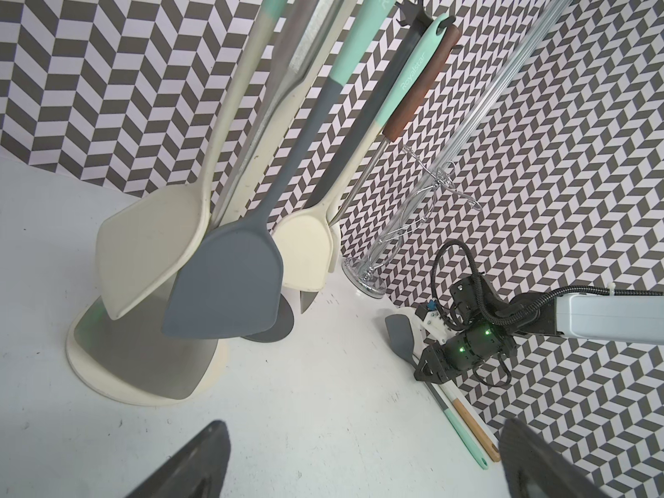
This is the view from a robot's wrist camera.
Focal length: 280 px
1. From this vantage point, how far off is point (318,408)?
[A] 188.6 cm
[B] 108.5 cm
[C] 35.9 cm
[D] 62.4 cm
C
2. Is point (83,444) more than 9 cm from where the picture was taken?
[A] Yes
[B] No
A
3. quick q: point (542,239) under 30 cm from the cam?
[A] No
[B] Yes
A
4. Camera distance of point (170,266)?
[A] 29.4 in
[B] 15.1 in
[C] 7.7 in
C
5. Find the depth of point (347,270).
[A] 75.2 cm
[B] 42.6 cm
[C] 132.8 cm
A
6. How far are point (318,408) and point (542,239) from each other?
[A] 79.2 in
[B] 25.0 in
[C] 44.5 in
B
